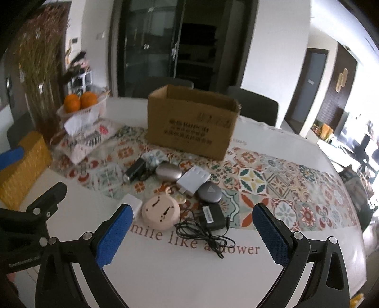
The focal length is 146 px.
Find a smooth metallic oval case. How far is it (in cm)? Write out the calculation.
Pixel: (169, 173)
Opposite edges: (155, 170), (182, 174)
Size in pixels = sqrt((182 - 155)^2 + (174 - 170)^2) = 27 px
Actual size ≈ 6.2 cm
Distance from the camera = focal length * actual size / size in pixels = 146 * 6.2 / 27 = 33.5 cm
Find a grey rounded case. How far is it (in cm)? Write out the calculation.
Pixel: (210, 192)
Opposite edges: (200, 185), (218, 202)
Size in pixels = sqrt((218 - 200)^2 + (202 - 185)^2) = 25 px
Actual size ≈ 5.3 cm
Distance from the camera = focal length * actual size / size in pixels = 146 * 5.3 / 25 = 31.0 cm
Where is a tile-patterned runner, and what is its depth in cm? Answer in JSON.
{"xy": [284, 182], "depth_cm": 38.7}
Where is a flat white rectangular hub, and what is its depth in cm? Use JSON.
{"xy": [194, 179], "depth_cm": 33.4}
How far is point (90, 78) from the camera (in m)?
1.34
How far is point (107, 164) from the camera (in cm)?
35.1
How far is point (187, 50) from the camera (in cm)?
130.3
